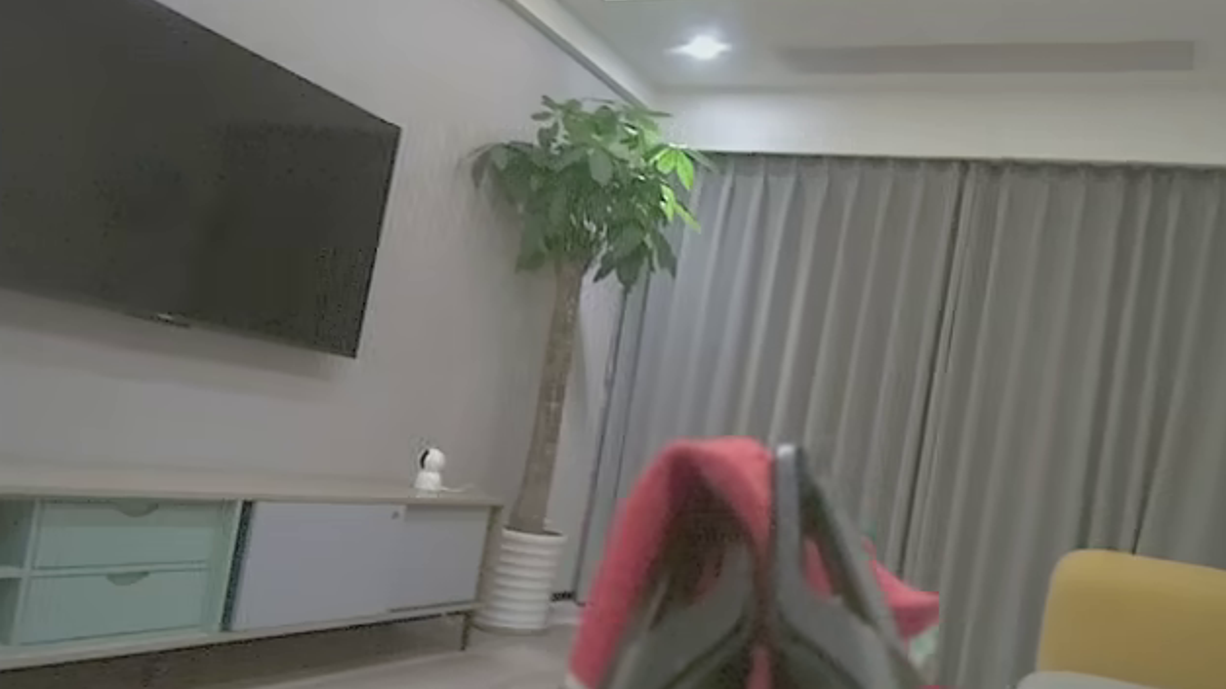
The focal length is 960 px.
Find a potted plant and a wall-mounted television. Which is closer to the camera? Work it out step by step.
Potted plant: at (586, 188), depth ≈ 341.5 cm
Wall-mounted television: at (129, 141), depth ≈ 219.6 cm
Depths: 219.6 < 341.5
Answer: wall-mounted television
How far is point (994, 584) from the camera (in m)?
3.621
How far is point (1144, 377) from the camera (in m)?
3.560
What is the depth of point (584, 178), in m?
3.402
